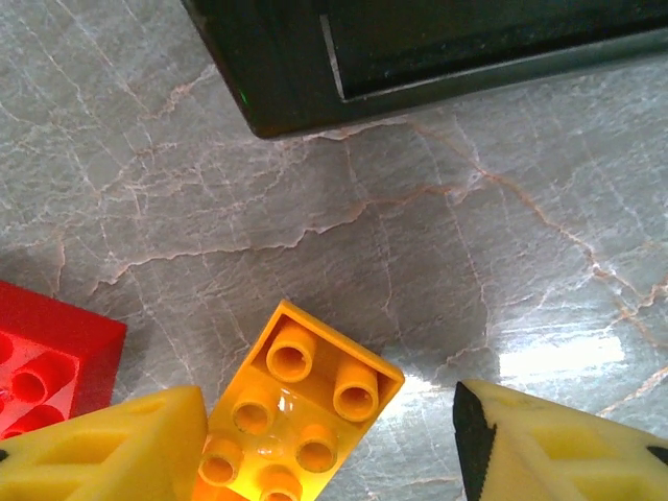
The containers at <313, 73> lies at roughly 58 millimeters from the camera.
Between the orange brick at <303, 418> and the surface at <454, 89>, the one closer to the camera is the surface at <454, 89>.
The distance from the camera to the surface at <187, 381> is 113 millimeters.
